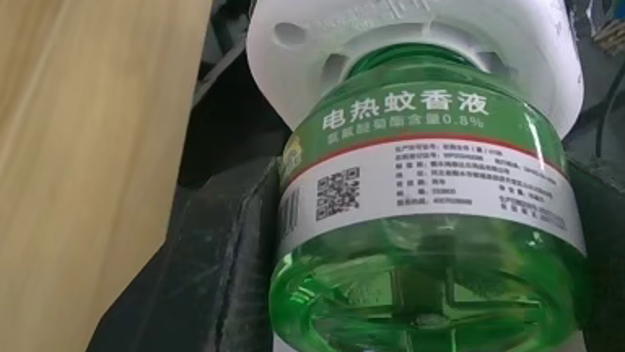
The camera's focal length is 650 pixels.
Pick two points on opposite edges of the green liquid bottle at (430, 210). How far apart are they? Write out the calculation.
Actual size ≈ 3.6 cm
Endpoints: (280, 210), (575, 210)
Apparent size = 575 - 280 = 295 px
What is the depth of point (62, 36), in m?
0.404
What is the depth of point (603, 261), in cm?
7.7
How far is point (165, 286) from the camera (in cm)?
6.5
